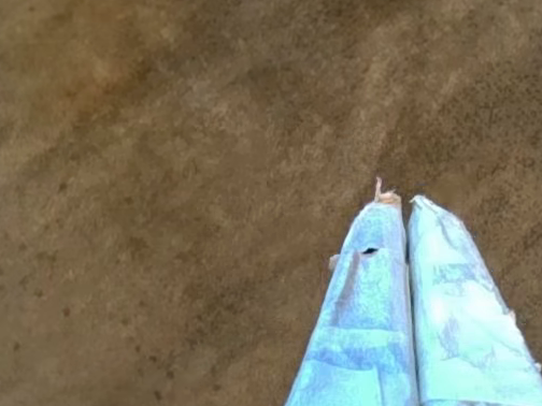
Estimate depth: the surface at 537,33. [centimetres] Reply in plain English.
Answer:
Seen from the camera, the surface at 537,33 lies at a depth of 62.8 centimetres.
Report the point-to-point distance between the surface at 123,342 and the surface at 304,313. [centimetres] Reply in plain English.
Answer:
The segment joining the surface at 123,342 and the surface at 304,313 has a length of 16.3 centimetres.
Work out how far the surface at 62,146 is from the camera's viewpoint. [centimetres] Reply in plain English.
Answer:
The distance between the camera and the surface at 62,146 comes out to 66.2 centimetres.
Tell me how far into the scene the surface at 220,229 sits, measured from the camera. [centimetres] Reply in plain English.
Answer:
Looking through the camera, the surface at 220,229 is about 62.9 centimetres away.
